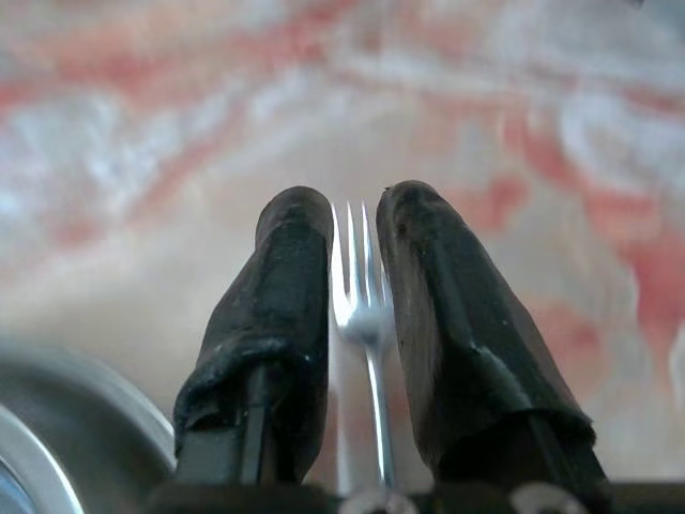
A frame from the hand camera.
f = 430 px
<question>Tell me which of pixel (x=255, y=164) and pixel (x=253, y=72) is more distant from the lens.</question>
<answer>pixel (x=253, y=72)</answer>
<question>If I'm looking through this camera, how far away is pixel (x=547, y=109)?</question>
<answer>235 mm</answer>
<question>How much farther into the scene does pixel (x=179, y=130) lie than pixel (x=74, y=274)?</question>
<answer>56 mm</answer>
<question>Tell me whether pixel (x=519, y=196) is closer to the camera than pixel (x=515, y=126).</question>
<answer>yes</answer>
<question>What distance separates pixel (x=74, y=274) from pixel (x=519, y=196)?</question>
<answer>190 mm</answer>
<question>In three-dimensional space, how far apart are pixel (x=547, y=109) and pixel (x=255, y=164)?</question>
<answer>160 mm</answer>
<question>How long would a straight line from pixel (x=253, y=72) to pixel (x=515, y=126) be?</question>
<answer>153 mm</answer>
